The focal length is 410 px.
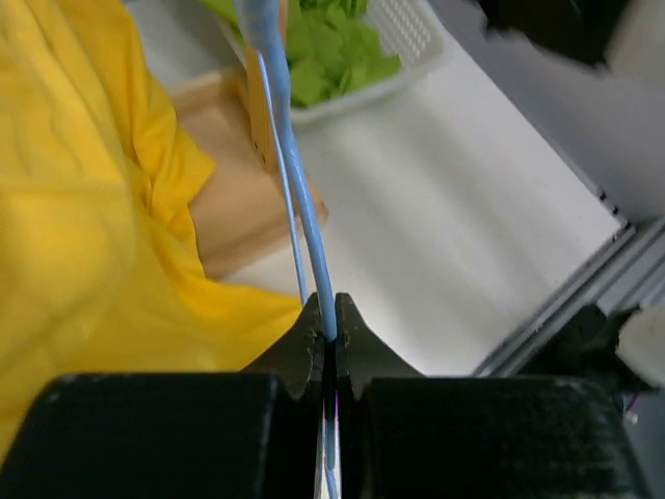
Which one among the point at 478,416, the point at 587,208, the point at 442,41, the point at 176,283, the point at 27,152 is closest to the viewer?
the point at 478,416

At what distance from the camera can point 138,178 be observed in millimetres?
437

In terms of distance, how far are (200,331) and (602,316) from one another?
0.526 m

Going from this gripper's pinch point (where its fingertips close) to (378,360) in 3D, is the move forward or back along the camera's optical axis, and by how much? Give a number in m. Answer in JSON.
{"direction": "back", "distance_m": 0.065}

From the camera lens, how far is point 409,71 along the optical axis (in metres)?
0.510

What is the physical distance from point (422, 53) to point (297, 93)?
0.208 metres

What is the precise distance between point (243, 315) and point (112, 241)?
228 mm

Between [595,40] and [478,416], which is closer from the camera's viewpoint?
[478,416]

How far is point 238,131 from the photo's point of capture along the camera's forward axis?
1.806 ft

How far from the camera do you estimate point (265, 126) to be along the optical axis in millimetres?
472

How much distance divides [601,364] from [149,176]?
537 millimetres

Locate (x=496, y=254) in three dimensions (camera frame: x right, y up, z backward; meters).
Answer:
(0.227, -0.001, -0.574)

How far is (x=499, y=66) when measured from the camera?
0.698 metres

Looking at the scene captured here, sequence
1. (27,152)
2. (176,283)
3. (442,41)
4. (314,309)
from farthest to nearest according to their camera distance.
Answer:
(442,41)
(176,283)
(27,152)
(314,309)

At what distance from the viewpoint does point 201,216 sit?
506 mm

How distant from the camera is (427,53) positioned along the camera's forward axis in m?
0.551

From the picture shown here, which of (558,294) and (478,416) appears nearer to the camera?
(478,416)

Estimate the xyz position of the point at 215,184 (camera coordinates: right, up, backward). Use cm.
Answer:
(-15.7, 9.0, -52.3)

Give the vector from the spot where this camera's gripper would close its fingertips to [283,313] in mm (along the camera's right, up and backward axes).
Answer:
(-59, -50, -308)

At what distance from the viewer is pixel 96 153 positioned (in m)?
0.245

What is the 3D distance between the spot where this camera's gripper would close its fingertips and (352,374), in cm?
7.5

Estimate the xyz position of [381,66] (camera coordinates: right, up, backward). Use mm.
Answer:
(58, 241, -515)

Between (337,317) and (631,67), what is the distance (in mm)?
217

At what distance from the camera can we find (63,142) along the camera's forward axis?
22.5cm

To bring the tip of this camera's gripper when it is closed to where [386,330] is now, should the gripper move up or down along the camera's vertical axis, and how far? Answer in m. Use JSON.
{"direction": "down", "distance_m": 0.079}

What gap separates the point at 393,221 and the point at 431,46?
24.5 centimetres

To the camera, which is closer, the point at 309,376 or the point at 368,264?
the point at 309,376
